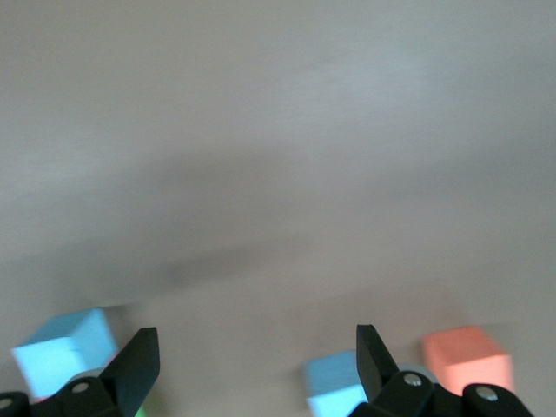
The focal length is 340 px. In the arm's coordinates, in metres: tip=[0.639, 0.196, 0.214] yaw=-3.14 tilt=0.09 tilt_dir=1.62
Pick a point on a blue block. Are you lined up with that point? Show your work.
Blue block: pixel (74, 343)
Spot straight below the gripper: (267, 223)
Error right in the image ≈ -0.197 m
Error up in the image ≈ -0.108 m
Image right, in the arm's axes = (cos(yaw), sin(yaw)) = (cos(-3.14), sin(-3.14)) = (-1.000, -0.002)
Image up, in the arm's axes = (-sin(yaw), cos(yaw)) = (0.002, -1.000)
Move = error right × image right + error up × image up = -0.197 × (-1.000, -0.002) + (-0.108) × (0.002, -1.000) = (0.197, 0.108) m
Goal = tip + move = (0.639, 0.196) + (0.197, 0.108) = (0.836, 0.304) m
Length of the move = √(0.197² + 0.108²) = 0.225 m
Lined up (within 0.02 m)? 0.225 ≥ 0.02, so no
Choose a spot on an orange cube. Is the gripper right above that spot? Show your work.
Orange cube: pixel (462, 355)
Spot straight below the gripper: (267, 223)
Error right in the image ≈ 0.214 m
Error up in the image ≈ -0.144 m
Image right, in the arm's axes = (cos(yaw), sin(yaw)) = (cos(-3.14), sin(-3.14)) = (-1.000, -0.002)
Image up, in the arm's axes = (-sin(yaw), cos(yaw)) = (0.002, -1.000)
Move = error right × image right + error up × image up = 0.214 × (-1.000, -0.002) + (-0.144) × (0.002, -1.000) = (-0.214, 0.144) m
Goal = tip + move = (0.639, 0.196) + (-0.214, 0.144) = (0.425, 0.340) m
Length of the move = √((-0.214)² + 0.144²) = 0.258 m
Lined up (within 0.02 m)? 0.258 ≥ 0.02, so no
